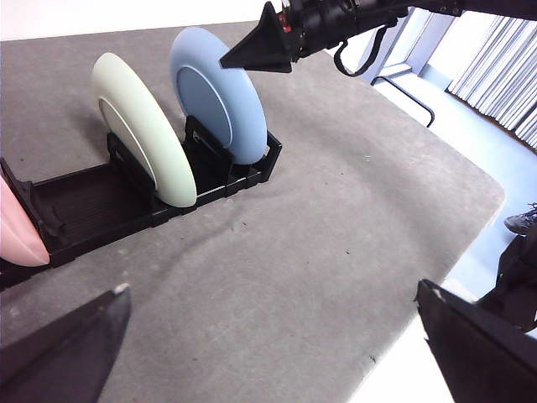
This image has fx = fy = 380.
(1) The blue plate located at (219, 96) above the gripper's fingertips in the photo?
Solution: yes
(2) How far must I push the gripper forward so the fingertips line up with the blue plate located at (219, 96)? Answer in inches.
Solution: roughly 14.6 inches
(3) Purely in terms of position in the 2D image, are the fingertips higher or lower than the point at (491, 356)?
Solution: higher
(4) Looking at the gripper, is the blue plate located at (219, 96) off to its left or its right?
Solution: left
